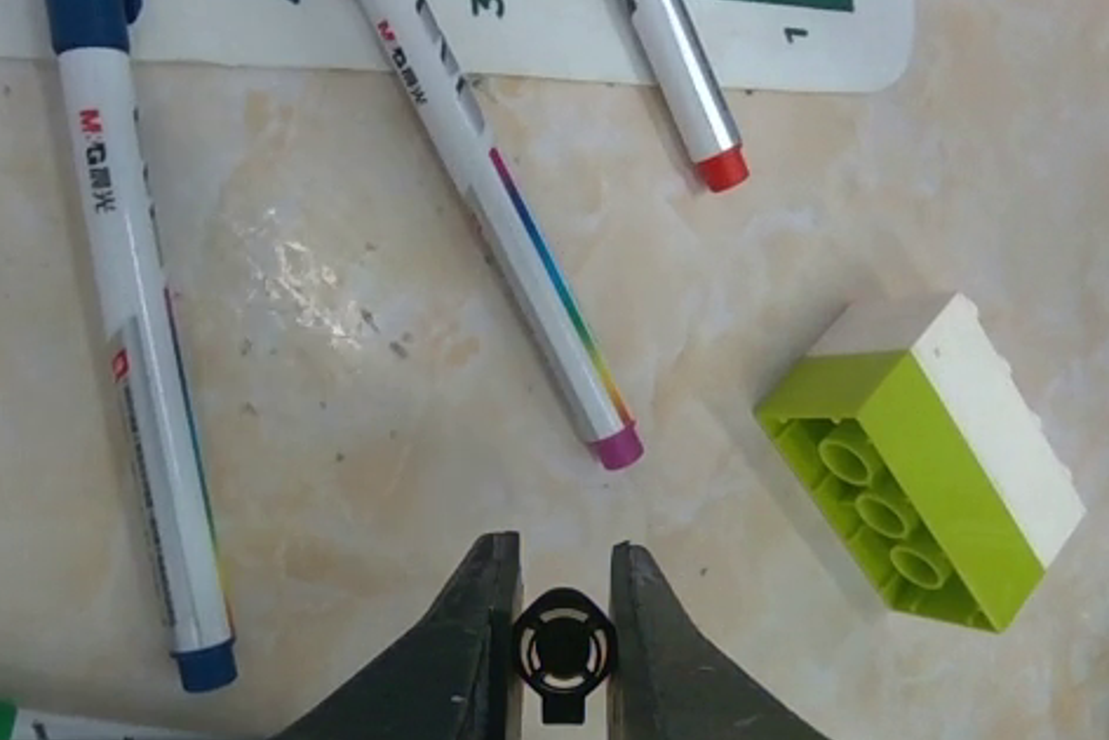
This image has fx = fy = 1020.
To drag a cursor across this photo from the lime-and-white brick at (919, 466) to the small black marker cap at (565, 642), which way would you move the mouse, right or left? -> Left
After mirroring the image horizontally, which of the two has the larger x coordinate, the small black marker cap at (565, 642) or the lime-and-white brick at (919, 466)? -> The small black marker cap
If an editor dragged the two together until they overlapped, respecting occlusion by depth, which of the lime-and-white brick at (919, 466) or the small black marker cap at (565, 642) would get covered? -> The lime-and-white brick
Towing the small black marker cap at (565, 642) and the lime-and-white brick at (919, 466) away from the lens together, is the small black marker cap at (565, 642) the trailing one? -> Yes
